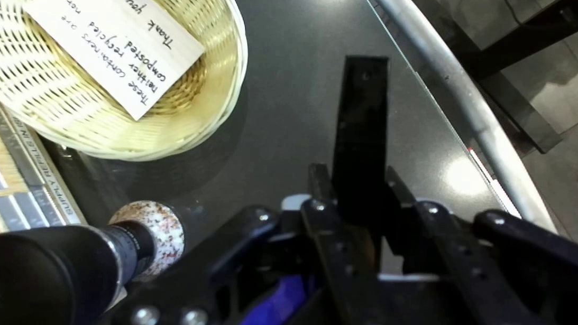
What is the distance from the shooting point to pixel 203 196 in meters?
0.311

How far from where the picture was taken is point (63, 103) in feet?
0.903

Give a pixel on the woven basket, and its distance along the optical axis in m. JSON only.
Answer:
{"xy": [210, 103], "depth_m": 0.275}

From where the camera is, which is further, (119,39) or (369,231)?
(119,39)

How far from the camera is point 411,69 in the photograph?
305 millimetres

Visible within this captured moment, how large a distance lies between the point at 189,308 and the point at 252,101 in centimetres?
24.0

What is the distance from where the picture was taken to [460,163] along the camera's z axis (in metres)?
0.302

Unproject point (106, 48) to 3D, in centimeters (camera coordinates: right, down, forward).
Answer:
(-14.2, -8.9, 29.8)

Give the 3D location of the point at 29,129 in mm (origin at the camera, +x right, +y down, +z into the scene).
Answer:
(-202, -26, 300)

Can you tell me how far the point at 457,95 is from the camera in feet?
1.289

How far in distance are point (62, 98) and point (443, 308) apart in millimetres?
286

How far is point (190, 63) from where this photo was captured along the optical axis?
29.5 cm

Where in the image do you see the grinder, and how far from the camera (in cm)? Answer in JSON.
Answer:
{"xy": [73, 268], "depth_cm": 16.6}

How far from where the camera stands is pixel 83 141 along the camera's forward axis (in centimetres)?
25.6

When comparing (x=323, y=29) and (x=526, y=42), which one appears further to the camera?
(x=526, y=42)

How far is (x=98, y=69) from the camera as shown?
0.297 m

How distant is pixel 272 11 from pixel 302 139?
106 mm

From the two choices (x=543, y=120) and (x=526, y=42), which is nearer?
(x=526, y=42)

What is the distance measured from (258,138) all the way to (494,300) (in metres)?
0.242
